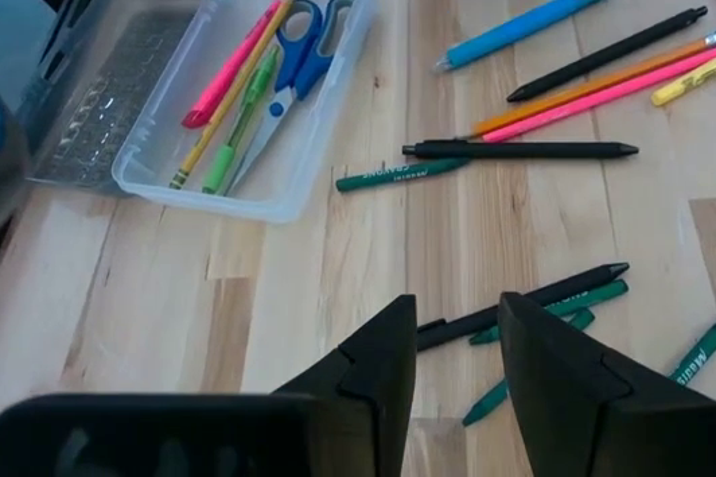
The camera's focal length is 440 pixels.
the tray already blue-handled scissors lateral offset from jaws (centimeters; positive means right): -9.5
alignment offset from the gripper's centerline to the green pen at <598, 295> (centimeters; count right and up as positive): [8.4, -5.1]
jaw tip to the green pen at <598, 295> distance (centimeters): 14.7
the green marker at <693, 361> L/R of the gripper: right
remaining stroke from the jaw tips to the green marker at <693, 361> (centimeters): 8.1
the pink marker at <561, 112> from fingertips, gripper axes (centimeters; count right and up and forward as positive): [8.0, 3.6, 19.4]
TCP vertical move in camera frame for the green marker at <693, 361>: down
